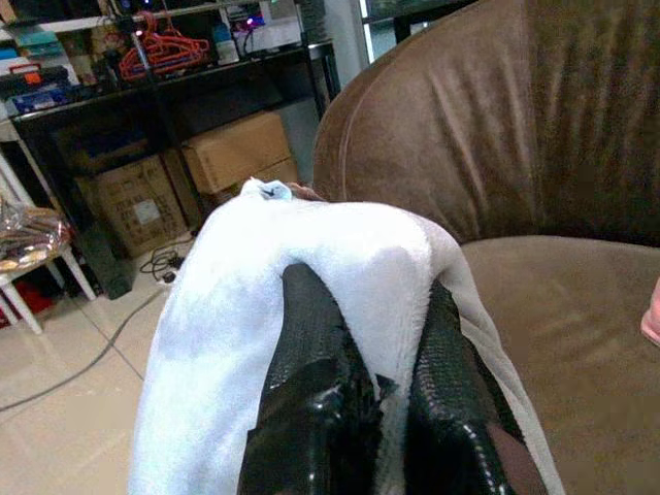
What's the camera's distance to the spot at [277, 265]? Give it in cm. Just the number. 9.6
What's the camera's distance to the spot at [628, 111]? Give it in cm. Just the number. 50.9
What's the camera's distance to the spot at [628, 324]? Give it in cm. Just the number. 39.2
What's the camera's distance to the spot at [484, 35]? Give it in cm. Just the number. 59.1
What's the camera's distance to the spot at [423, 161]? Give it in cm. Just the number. 59.5
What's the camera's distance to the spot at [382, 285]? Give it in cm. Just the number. 6.5
